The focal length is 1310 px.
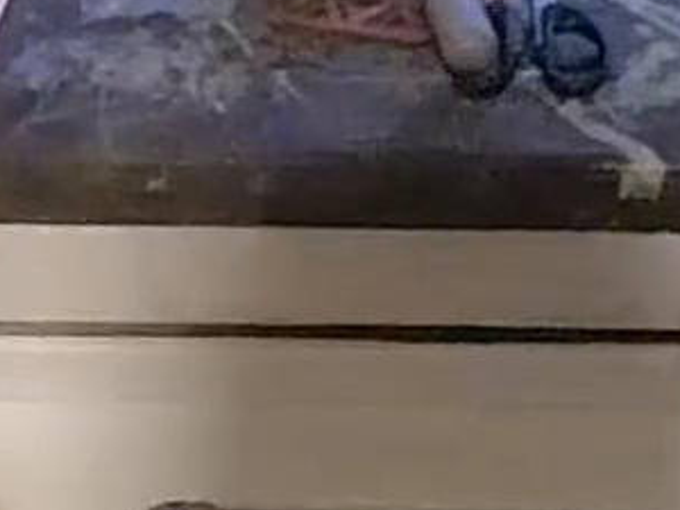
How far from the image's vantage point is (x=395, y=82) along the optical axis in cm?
55.8

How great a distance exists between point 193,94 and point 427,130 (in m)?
0.101

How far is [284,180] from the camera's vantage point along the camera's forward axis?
564 millimetres

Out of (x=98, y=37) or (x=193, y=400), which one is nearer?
(x=98, y=37)

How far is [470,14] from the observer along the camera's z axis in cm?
54.1

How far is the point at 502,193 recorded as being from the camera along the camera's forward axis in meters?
0.547

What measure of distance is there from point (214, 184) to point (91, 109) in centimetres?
5.9

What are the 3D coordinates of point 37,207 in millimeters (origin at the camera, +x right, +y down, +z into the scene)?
(-129, -20, 575)

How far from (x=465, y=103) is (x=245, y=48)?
0.344ft

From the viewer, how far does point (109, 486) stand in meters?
0.652

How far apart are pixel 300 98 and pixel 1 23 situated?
148mm

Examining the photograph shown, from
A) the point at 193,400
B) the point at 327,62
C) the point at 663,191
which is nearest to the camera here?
the point at 663,191

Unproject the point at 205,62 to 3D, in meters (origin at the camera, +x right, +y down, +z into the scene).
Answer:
(-0.058, -0.084, 0.581)

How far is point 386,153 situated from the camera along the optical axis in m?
0.554

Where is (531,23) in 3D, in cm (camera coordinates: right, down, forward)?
(8.4, -10.1, 56.8)

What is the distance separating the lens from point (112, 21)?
0.608 meters

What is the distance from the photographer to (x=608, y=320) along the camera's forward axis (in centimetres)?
63.8

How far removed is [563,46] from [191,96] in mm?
161

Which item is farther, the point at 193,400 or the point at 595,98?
the point at 193,400

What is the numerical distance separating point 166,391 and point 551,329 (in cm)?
20.1

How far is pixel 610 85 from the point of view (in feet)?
1.793

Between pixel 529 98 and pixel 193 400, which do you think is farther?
pixel 193 400

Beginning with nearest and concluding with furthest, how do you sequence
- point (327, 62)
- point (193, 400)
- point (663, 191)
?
point (663, 191) → point (327, 62) → point (193, 400)
